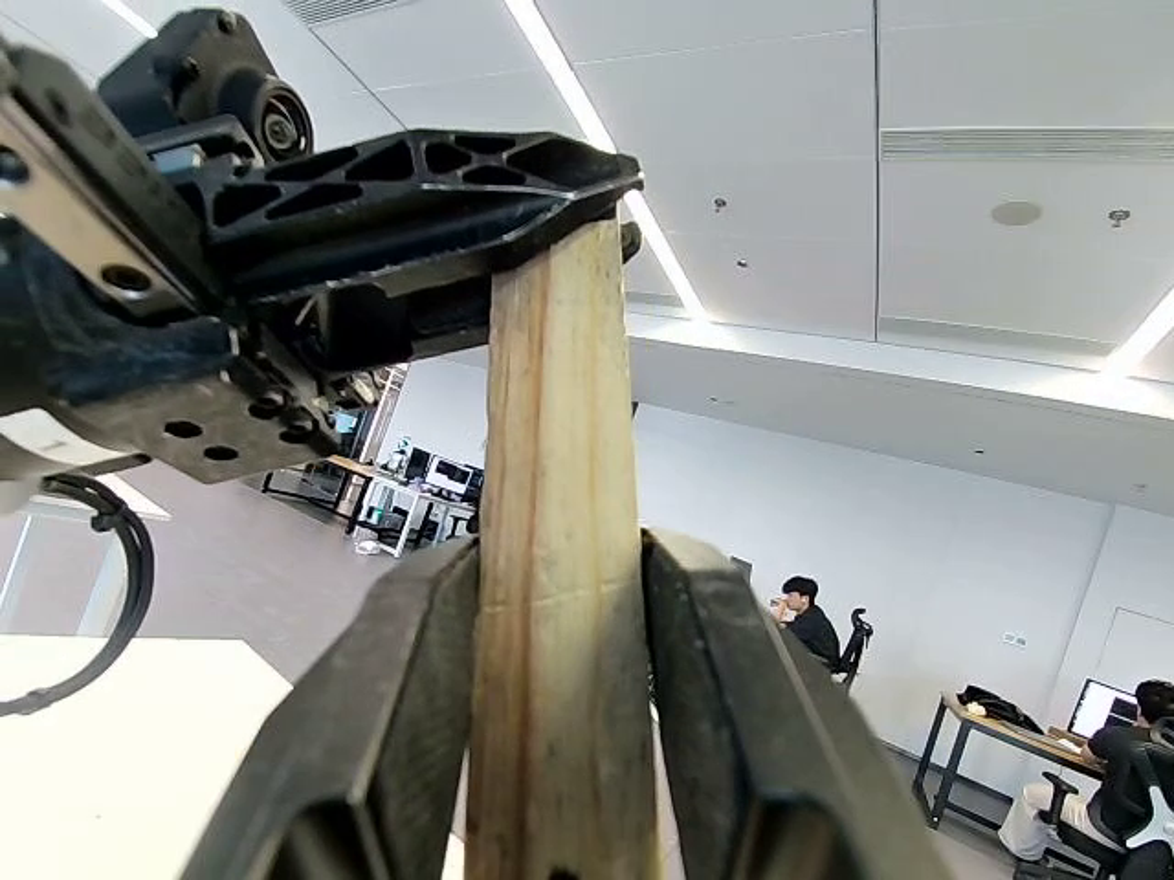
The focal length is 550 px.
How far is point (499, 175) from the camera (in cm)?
10.5
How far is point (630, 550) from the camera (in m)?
0.089
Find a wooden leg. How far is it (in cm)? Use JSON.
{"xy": [560, 750], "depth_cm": 7.9}
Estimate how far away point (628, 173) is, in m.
0.110
